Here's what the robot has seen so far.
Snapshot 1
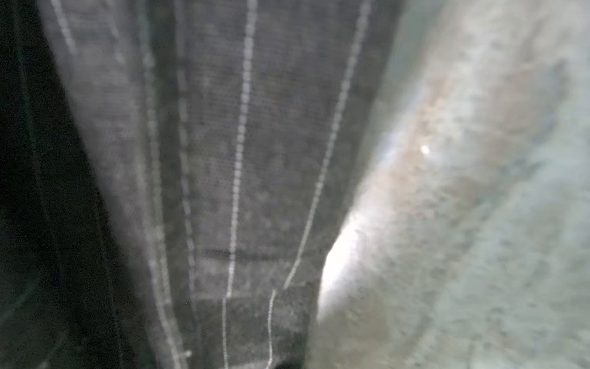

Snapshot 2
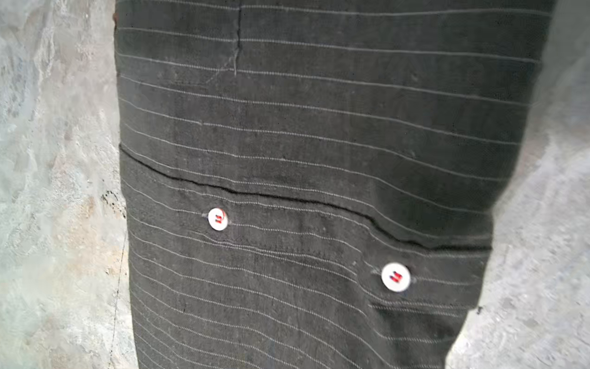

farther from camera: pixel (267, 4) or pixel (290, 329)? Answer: Pixel (290, 329)
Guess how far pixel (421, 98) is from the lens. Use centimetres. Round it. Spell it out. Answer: Thirteen centimetres
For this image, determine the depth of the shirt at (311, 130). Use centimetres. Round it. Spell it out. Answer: Fifteen centimetres
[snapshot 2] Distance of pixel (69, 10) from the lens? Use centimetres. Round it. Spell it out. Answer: Twenty-five centimetres
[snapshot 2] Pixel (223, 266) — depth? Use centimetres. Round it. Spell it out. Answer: Nineteen centimetres
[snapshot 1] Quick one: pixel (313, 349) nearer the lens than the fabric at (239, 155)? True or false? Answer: False
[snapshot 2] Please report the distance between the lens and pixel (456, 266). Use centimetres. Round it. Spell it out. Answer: Fourteen centimetres
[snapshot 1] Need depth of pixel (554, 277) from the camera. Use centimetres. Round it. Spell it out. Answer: Six centimetres
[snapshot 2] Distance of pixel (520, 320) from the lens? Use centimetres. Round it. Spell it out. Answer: Sixteen centimetres
